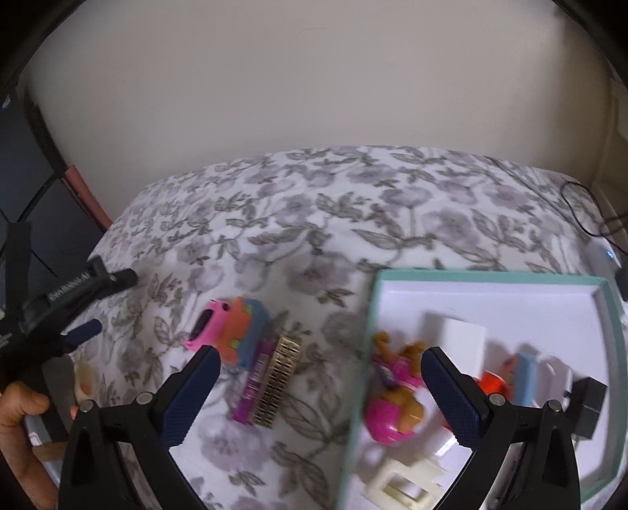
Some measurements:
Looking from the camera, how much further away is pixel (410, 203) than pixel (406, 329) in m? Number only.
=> 0.089
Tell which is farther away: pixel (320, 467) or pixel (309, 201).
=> pixel (309, 201)
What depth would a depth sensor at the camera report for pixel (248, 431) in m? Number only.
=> 0.175
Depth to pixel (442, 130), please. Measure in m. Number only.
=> 0.337
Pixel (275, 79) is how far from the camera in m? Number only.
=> 0.355
